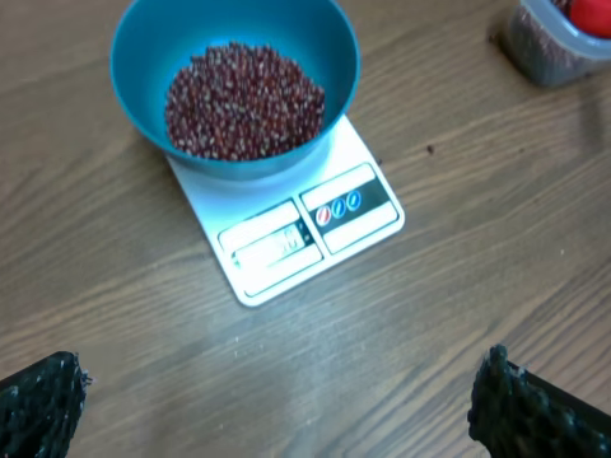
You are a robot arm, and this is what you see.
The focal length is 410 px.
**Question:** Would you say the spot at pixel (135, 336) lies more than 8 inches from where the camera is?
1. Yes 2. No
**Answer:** 1

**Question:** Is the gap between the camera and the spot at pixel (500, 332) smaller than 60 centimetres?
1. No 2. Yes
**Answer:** 2

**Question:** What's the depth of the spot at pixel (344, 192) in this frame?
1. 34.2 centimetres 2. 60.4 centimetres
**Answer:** 1

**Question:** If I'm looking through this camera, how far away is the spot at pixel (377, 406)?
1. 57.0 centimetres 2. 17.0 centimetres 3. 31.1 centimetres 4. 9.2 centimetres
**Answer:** 3

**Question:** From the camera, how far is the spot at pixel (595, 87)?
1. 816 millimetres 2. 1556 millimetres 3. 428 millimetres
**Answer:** 3

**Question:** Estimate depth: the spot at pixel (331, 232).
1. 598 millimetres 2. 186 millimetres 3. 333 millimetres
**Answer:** 3

